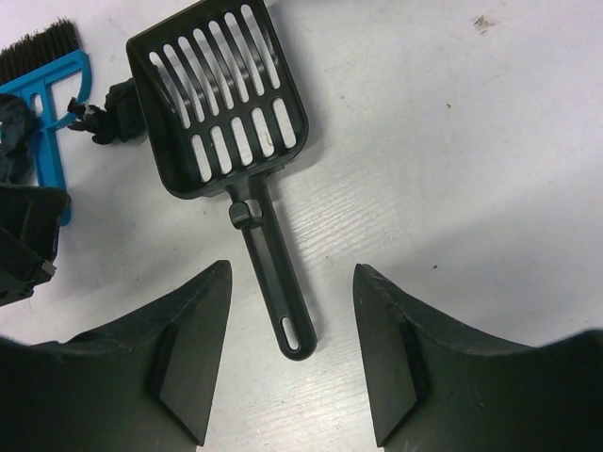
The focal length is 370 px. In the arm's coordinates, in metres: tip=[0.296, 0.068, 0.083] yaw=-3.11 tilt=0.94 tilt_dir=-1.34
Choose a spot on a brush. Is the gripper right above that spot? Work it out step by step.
Brush: pixel (47, 56)
Where the gripper would land: (330, 261)
Gap right in the image ≈ -0.226 m
Gap up in the image ≈ 0.157 m
Image right, in the arm's axes = (cos(yaw), sin(yaw)) = (cos(-3.11), sin(-3.11)) = (-1.000, -0.032)
Image up, in the arm's axes = (-sin(yaw), cos(yaw)) = (0.032, -1.000)
Move = gap right × image right + gap up × image up = -0.226 × (-1.000, -0.032) + 0.157 × (0.032, -1.000) = (0.231, -0.150) m
Goal = tip + move = (0.296, 0.068) + (0.231, -0.150) = (0.527, -0.082) m
Distance to move = √(0.231² + (-0.150)²) = 0.275 m
Lined up (within 0.02 m)? 0.275 ≥ 0.02, so no
